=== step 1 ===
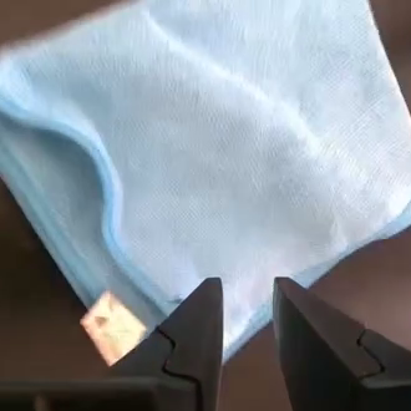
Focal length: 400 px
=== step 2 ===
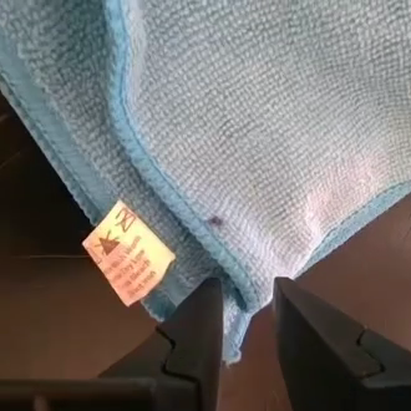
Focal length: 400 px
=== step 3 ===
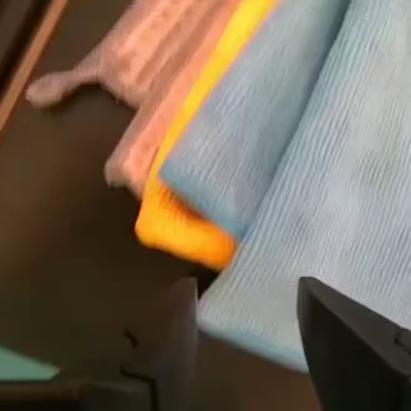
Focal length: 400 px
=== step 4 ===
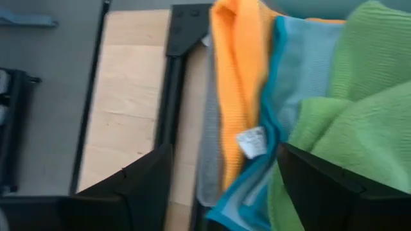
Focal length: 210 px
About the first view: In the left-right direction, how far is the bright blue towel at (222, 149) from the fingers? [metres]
left 0.006
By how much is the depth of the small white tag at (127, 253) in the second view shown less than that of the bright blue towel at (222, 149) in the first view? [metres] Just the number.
0.078
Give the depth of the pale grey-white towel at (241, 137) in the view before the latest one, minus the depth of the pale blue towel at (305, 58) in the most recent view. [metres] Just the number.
-0.033
